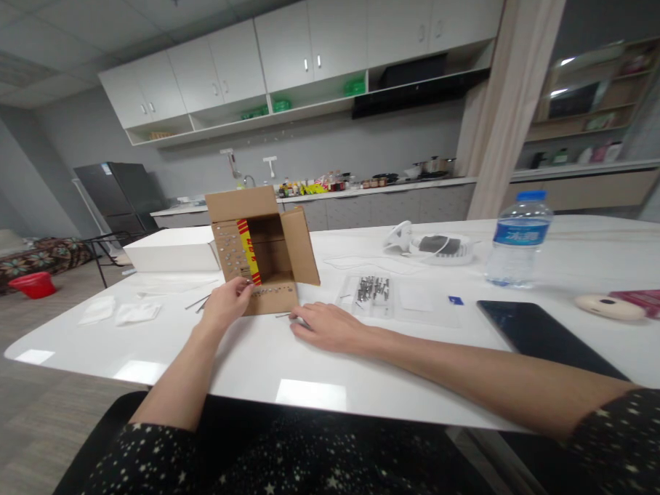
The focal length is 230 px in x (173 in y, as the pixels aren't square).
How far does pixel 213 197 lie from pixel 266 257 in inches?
9.75

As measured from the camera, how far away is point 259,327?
1.298 feet

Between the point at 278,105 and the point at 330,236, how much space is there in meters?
2.133

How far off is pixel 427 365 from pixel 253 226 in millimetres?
513

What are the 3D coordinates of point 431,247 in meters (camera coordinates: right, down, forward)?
(0.243, 0.001, 0.647)

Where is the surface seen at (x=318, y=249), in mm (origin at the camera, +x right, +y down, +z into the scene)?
(-46, 10, 821)

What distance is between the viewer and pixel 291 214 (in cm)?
43.7

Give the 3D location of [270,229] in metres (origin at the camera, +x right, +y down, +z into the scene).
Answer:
(-0.163, -0.067, 0.608)

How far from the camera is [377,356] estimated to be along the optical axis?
0.307 meters

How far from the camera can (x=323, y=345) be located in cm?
33.2

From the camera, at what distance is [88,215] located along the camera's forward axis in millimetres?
2847

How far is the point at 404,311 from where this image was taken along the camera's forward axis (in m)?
0.454

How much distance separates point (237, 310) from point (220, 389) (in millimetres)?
141

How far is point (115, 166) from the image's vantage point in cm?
202.9

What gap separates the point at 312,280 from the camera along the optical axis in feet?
1.433

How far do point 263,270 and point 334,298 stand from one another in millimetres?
215

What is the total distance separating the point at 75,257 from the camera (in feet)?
9.741
